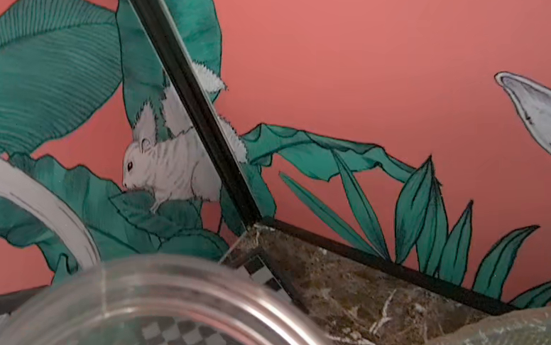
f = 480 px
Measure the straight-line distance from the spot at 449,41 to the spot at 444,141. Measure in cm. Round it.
12 centimeters.

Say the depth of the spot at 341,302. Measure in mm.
730 millimeters.

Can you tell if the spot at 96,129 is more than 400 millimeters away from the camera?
Yes.

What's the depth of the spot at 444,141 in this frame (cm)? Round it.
58 centimeters.

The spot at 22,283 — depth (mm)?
648 millimeters.

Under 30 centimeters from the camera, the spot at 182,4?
No.

